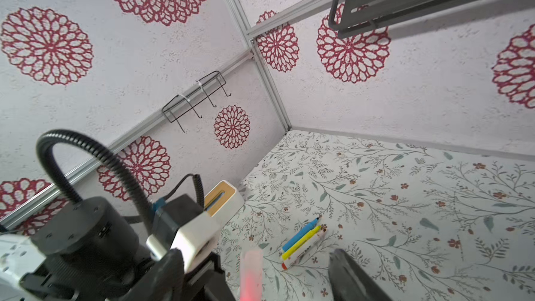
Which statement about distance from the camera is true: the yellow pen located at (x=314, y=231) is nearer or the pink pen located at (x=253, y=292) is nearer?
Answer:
the pink pen is nearer
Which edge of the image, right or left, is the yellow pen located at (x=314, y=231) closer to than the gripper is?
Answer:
right
